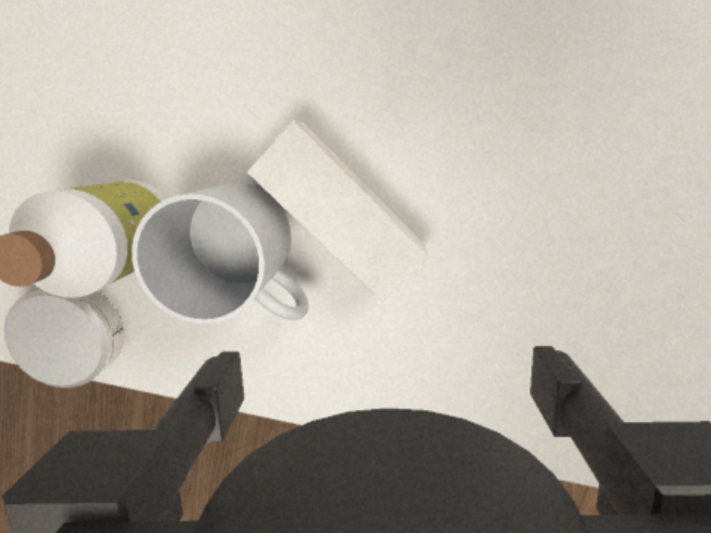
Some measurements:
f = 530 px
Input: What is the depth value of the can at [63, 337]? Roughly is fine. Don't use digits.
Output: four hundred thirty-seven millimetres
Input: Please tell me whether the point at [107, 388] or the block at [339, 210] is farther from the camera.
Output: the point at [107, 388]
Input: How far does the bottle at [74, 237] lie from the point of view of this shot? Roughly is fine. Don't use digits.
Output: three hundred twenty-seven millimetres
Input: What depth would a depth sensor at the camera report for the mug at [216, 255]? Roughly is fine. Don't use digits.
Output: four hundred forty-six millimetres
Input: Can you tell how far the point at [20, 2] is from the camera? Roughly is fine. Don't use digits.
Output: four hundred seventeen millimetres
